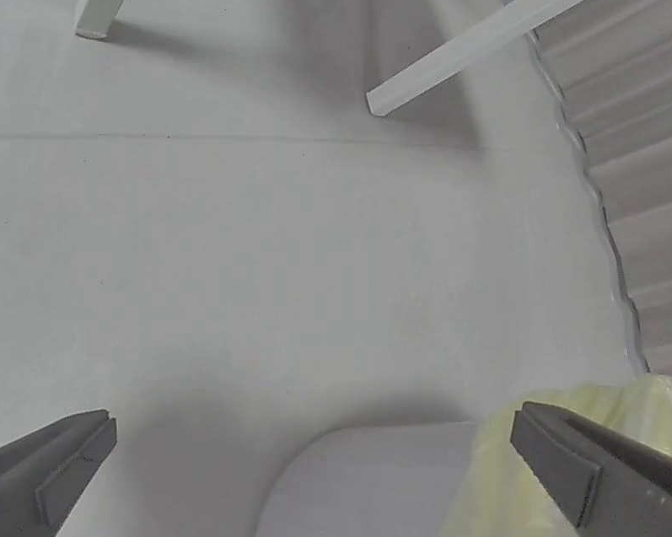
viewer distance to the point at (241, 381) ... 316 millimeters.
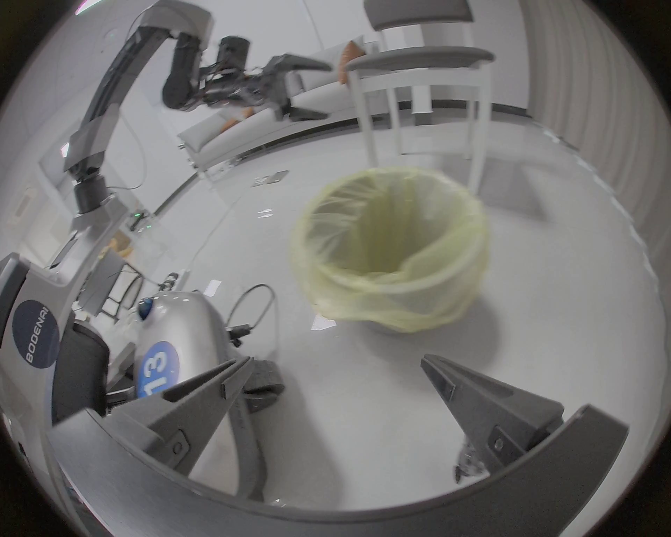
viewer distance to the point at (346, 354) ... 355 millimeters.
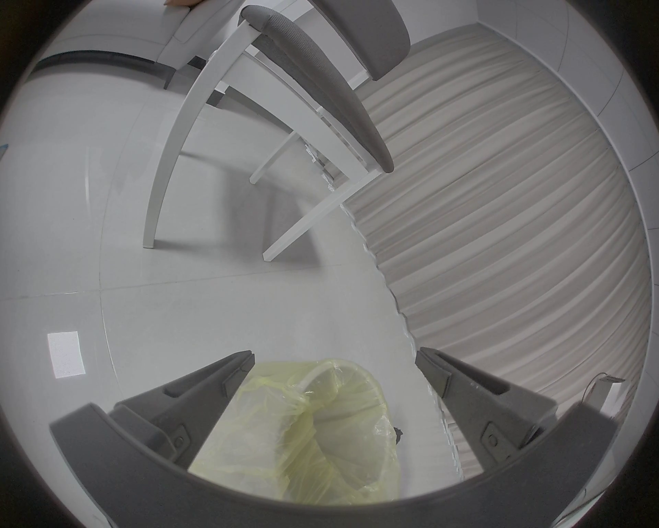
viewer distance to the point at (378, 226) ... 1460 millimeters.
